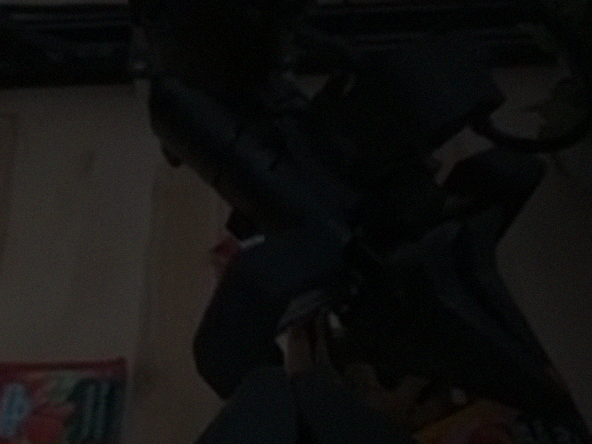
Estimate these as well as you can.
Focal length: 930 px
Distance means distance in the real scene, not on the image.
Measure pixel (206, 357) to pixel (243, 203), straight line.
~8.2 cm.
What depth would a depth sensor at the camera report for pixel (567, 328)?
~51.8 cm.
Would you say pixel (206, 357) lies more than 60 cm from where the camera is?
No.
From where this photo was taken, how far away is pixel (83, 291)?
~53.5 cm.
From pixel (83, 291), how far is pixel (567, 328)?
~27.2 cm.
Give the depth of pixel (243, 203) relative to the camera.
~37.9 cm.
